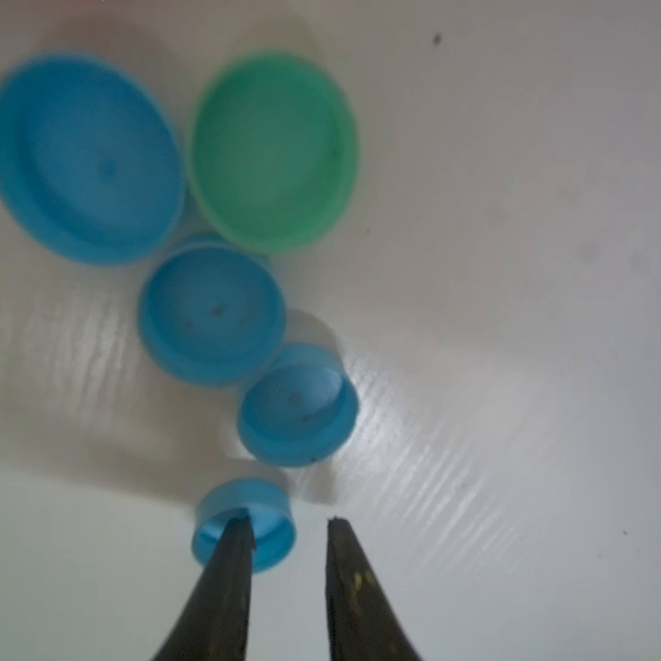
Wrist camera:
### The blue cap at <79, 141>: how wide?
About 2.6 cm.

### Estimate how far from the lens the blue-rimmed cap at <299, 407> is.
About 8.4 cm.

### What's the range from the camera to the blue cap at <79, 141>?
About 5.4 cm.

